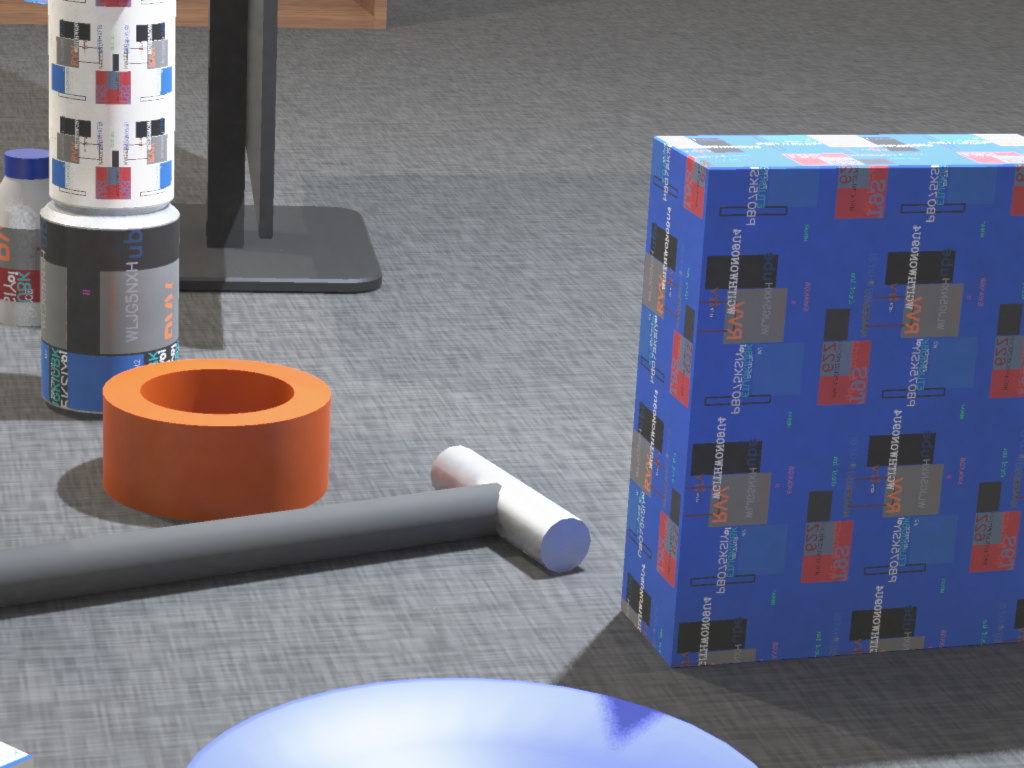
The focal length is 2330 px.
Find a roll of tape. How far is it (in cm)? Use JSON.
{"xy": [215, 447], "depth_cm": 110.0}
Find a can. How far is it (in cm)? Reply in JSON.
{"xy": [105, 300], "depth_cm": 123.0}
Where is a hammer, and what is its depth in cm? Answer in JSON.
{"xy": [305, 536], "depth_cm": 104.9}
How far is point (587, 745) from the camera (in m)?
0.87
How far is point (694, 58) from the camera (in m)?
2.58
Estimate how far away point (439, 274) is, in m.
1.59
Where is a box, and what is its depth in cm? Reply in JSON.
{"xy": [829, 398], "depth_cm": 95.5}
